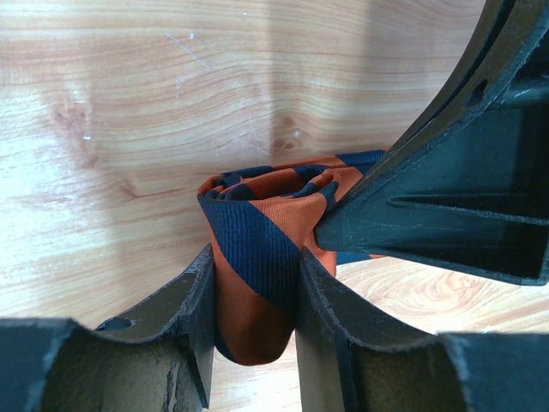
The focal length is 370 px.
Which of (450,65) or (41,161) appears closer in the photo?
(41,161)

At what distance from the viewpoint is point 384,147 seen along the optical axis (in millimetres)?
201

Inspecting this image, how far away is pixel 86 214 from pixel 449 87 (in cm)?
14.9

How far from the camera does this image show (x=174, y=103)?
0.15 m

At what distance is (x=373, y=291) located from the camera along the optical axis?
0.724 feet

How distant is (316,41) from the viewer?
0.569 ft

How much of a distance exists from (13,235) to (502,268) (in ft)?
0.60

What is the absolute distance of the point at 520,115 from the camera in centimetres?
11.4

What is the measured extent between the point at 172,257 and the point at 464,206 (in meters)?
0.12

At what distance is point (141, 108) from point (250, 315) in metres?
0.09

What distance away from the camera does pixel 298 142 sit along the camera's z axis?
181 mm

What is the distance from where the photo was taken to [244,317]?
0.380 feet

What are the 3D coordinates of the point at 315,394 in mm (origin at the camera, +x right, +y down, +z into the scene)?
(11, 50, 97)

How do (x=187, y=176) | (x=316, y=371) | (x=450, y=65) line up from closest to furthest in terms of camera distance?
(x=316, y=371)
(x=187, y=176)
(x=450, y=65)

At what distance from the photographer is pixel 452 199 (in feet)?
0.43

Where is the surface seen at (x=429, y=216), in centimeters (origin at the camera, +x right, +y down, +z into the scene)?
(5.7, 0.4, 13.8)

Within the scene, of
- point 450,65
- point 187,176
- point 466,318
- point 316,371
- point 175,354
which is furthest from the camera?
point 466,318

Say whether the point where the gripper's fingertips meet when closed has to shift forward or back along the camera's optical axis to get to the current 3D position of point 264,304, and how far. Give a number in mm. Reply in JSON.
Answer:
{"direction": "back", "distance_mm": 34}

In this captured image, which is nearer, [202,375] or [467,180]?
[202,375]

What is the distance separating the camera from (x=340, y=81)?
183 millimetres

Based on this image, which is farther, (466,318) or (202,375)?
(466,318)

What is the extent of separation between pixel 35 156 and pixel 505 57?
16.1cm

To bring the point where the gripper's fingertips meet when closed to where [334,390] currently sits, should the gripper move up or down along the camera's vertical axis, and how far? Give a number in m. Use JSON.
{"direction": "down", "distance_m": 0.018}

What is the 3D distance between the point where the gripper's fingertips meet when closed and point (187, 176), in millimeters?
47

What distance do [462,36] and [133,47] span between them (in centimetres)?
17.2

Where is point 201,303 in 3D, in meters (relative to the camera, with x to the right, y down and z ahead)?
(-0.019, 0.025, 0.094)

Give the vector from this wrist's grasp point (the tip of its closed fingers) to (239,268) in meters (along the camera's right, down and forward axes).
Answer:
(-0.004, 0.000, -0.036)
